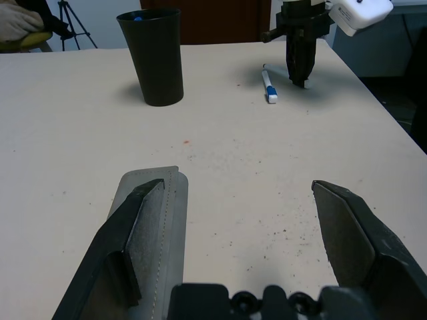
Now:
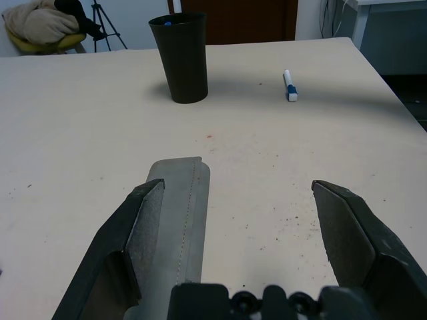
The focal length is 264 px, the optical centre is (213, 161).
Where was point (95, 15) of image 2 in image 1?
[61, 12]
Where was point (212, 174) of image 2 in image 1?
[190, 185]
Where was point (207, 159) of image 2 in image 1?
[185, 168]
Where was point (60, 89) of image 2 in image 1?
[19, 91]
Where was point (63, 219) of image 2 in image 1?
[16, 243]
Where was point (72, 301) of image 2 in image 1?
on the gripper
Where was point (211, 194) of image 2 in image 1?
[190, 207]
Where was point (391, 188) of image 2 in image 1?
[380, 194]
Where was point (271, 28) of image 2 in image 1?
[246, 29]
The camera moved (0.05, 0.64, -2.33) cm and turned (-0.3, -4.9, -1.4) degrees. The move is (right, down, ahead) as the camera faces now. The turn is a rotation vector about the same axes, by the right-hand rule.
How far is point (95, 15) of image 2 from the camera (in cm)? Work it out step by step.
Same point in image 1: (61, 12)
Lens distortion: small
With the camera's turn undone = (61, 12) rotated by (0.3, 4.9, 1.4) degrees = (93, 13)
Disparity in x = 93 - 95 = -2 px, too small to triangulate
Depth ≈ 183.5 cm
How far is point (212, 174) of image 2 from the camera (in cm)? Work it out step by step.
Same point in image 1: (190, 185)
Lens distortion: small
With the camera's turn undone = (190, 185) rotated by (0.3, 4.9, 1.4) degrees = (212, 183)
Disparity in y = 183 - 174 = 9 px, too small to triangulate
Depth ≈ 26.6 cm
